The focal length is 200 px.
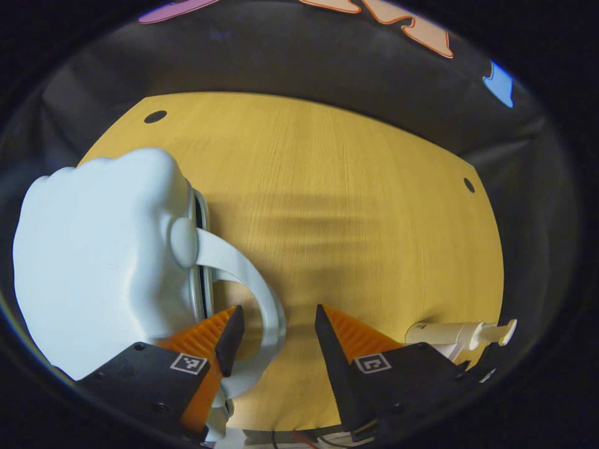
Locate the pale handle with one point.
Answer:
(248, 280)

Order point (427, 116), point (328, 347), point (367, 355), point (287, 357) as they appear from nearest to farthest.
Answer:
point (367, 355)
point (328, 347)
point (287, 357)
point (427, 116)

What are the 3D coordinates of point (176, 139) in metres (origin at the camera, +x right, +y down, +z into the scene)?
(-0.232, -0.192, 0.302)

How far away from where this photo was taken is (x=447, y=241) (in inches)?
13.46

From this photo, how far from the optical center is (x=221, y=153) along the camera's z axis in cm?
30.6

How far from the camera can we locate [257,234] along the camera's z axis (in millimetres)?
262

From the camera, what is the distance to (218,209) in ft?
0.868

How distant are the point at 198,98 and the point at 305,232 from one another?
0.458 m

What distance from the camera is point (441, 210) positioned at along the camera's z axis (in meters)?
0.370

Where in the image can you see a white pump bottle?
(457, 332)

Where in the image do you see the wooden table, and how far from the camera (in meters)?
(354,206), 0.315 meters

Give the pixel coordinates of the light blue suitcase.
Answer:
[98,249]

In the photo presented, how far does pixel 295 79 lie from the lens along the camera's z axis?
0.331 meters

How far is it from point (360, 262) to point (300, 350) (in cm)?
16.2

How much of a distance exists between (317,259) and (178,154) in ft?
1.016

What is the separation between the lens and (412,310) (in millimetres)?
267

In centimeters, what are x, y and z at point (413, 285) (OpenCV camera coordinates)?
(19.5, 11.4, 28.5)

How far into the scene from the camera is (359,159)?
1.191 ft

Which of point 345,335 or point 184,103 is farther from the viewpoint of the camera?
point 184,103

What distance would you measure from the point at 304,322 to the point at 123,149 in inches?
19.83

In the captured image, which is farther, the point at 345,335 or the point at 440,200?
the point at 440,200
